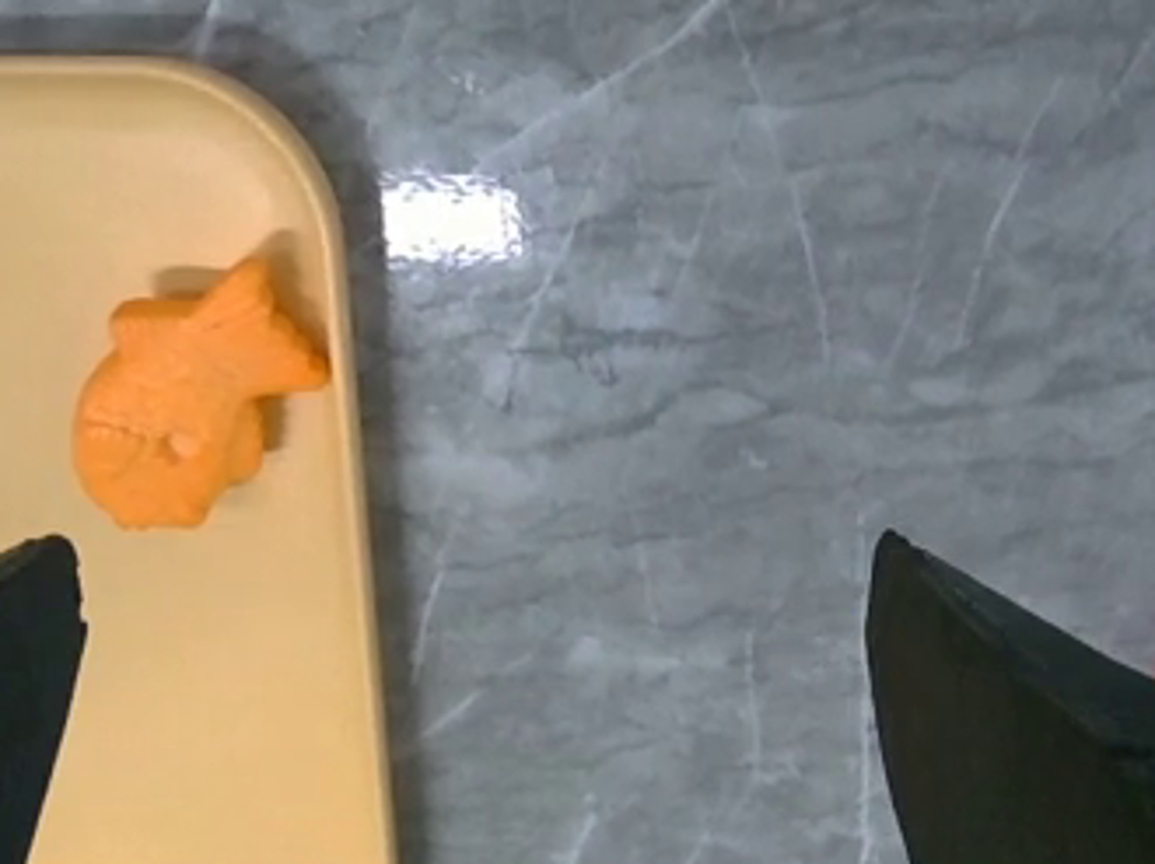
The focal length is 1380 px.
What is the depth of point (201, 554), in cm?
29.4
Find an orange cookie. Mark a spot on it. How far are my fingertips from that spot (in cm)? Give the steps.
Where the fingertips would meet: at (462, 577), depth: about 14.9 cm
Orange cookie: at (173, 432), depth: about 26.5 cm
Forward = object depth - fingertip depth = 26.5 - 14.9 = 11.6 cm
Right of the fingertips: about -6.0 cm
Down from the fingertips: about -1.3 cm
Straight-line distance = sqrt(forward^2 + right^2 + down^2) = sqrt(11.6^2 + (-6.0)^2 + (-1.3)^2) = 13.1 cm
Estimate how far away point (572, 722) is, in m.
0.298
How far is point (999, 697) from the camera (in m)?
0.107
